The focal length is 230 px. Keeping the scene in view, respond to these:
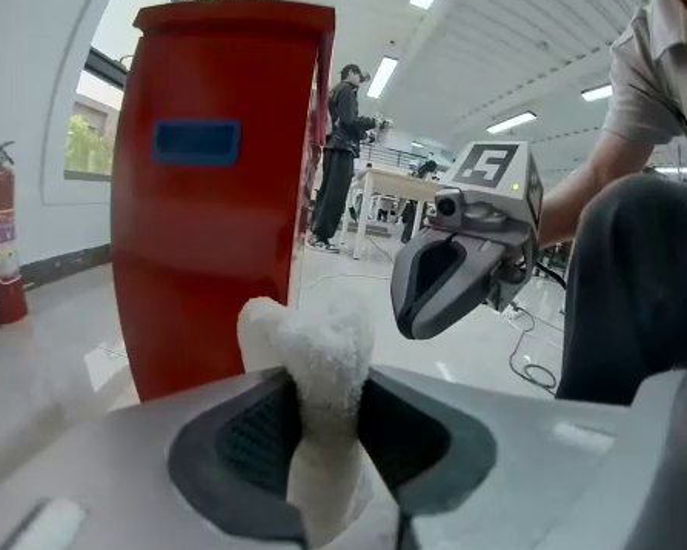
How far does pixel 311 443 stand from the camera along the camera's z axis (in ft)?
0.330

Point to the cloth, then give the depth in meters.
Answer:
[311,349], 0.090 meters

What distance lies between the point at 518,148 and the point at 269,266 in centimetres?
23.5

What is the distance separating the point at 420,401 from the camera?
2.84 inches

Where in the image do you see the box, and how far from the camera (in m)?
[222, 178], 0.155 m

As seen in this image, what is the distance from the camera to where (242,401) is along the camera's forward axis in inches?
2.76

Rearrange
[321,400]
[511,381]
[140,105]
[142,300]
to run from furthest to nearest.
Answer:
[511,381], [142,300], [140,105], [321,400]

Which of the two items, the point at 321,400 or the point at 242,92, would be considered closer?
the point at 321,400

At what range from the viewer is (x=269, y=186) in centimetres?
16.2

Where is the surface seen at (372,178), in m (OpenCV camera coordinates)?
(0.258, -0.817, 1.870)

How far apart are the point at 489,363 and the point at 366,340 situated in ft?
2.491

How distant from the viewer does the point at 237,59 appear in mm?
128

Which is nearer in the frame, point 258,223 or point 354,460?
point 354,460

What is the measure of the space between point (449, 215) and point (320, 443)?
201 millimetres

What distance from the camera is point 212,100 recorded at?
0.136 meters

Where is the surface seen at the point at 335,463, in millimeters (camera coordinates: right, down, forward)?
(-2, 97, 102)

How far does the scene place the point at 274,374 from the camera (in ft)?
0.312

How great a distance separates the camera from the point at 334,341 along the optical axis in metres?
0.090

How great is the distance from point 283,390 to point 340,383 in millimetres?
23
